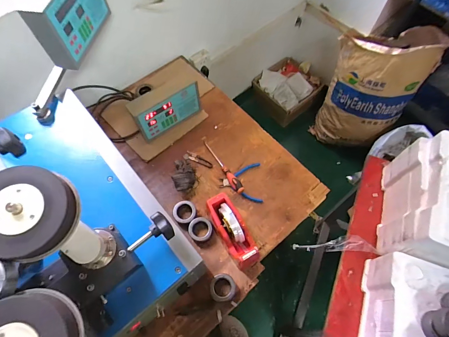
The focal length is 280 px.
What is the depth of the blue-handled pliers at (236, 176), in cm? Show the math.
Edge pixels: (221, 179), (263, 202)
Physical size across the view ≈ 15.0 cm
Size in pixels = √((263 - 221)² + (202 - 179)²) = 48 px
Depth = focal length × physical size / size in pixels = 280 × 15.0 / 48 = 87.5 cm
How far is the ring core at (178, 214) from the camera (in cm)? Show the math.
Edge pixels: (172, 212), (196, 212)
Physical size across the view ≈ 7.2 cm
Size in pixels = 196 - 172 = 24 px
Depth = focal length × physical size / size in pixels = 280 × 7.2 / 24 = 84.0 cm
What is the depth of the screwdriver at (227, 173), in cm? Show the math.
Edge pixels: (204, 144), (244, 190)
Physical size across the view ≈ 19.7 cm
Size in pixels = √((244 - 204)² + (190 - 144)²) = 61 px
Depth = focal length × physical size / size in pixels = 280 × 19.7 / 61 = 90.4 cm
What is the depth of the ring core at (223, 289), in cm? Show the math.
Edge pixels: (223, 273), (223, 302)
Physical size across the view ≈ 7.6 cm
Size in pixels = 302 - 273 = 29 px
Depth = focal length × physical size / size in pixels = 280 × 7.6 / 29 = 73.4 cm
